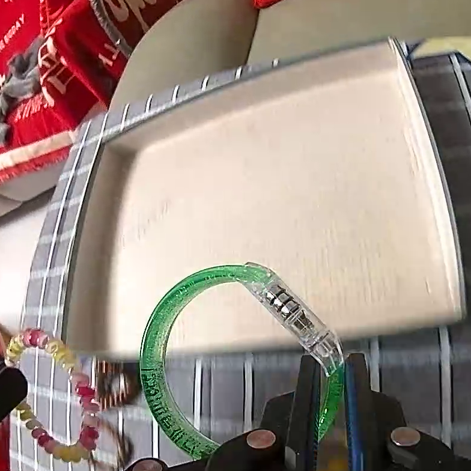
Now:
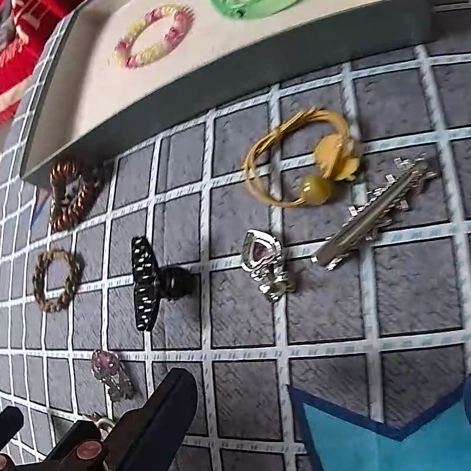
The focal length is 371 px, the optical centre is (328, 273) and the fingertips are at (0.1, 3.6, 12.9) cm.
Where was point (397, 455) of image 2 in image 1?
out of view
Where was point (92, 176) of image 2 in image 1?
[136, 376]
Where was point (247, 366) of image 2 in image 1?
out of view
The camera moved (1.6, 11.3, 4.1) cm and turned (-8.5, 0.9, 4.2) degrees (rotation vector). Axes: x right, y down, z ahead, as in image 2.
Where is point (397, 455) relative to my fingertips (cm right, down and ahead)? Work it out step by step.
Match in image 1: out of view, so can't triangulate
Estimated depth ≈ 13.6 cm
Right of the camera ≈ 2.8 cm
Down from the camera ≈ 7.4 cm
From the fingertips = (right, down, depth) - fingertips = (2.8, 7.4, 13.6) - (0.1, 3.6, 12.9) = (2.7, 3.8, 0.7) cm
If I closed now, would that point be between the fingertips? no
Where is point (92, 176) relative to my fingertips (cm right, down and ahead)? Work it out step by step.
Match in image 1: (136, 376)
Lens distortion: too large to triangulate
Estimated depth ≈ 20.2 cm
Right of the camera ≈ -15.5 cm
Down from the camera ≈ -6.4 cm
From the fingertips = (right, down, depth) - fingertips = (-15.5, -6.4, 20.2) - (0.1, 3.6, 12.9) = (-15.6, -10.0, 7.3) cm
If I closed now, would that point be between the fingertips? no
